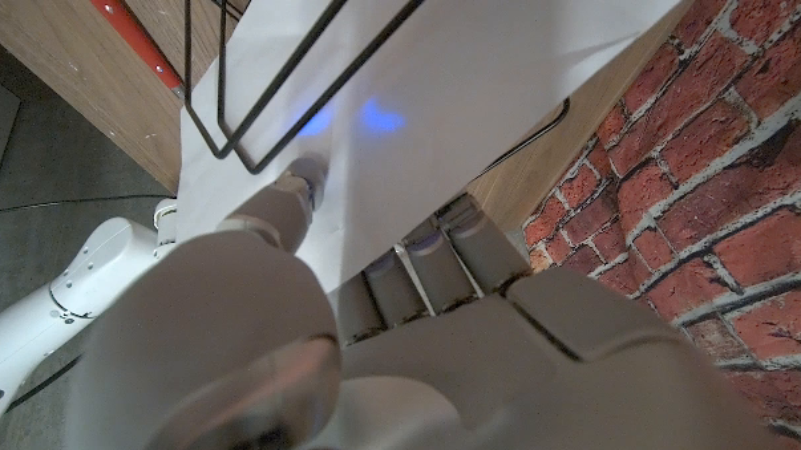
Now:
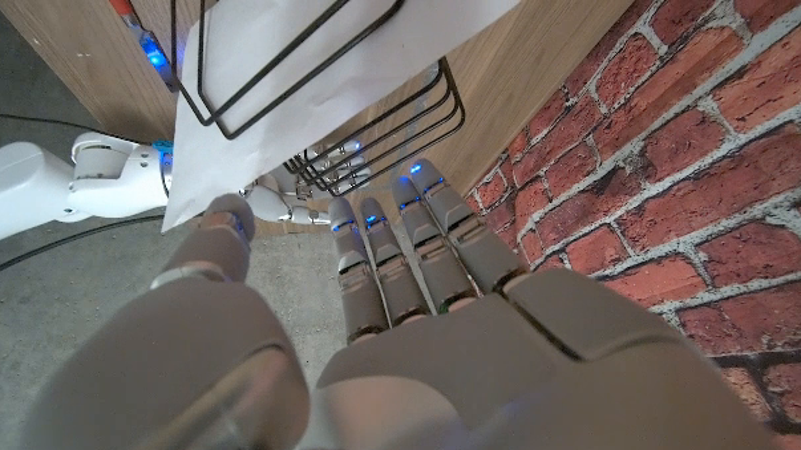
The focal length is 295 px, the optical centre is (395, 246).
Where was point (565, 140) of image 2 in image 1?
[686, 104]
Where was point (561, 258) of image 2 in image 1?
[707, 261]
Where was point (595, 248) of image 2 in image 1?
[770, 243]
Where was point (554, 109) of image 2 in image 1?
[661, 69]
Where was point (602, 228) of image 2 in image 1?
[779, 214]
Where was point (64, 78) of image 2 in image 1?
[140, 161]
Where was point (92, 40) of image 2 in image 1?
[154, 120]
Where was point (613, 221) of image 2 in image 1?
[799, 200]
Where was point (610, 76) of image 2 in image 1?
[755, 0]
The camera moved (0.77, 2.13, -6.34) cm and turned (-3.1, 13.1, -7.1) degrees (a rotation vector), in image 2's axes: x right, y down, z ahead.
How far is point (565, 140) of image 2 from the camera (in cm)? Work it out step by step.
Match in image 1: (686, 104)
Lens distortion: small, but non-square pixels can throw off triangulation
Estimated depth ≈ 54.6 cm
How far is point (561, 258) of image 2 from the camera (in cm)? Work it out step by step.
Match in image 1: (707, 261)
Lens distortion: small
Corrected for the turn = (707, 261) rotated by (3.1, -13.1, 7.1) degrees = (587, 272)
Parallax in x = 587 − 561 = 26 px
Pixels from centre = 587 − 395 = 192 px
Depth = (focal length × move right − pixels from centre × move ahead) ÷ parallax = (295 × 0.77 − 192 × (-6.34)) ÷ 26 = (227.15 − (-1217.28)) ÷ 26 = 1444.43 ÷ 26 = 55.6 cm
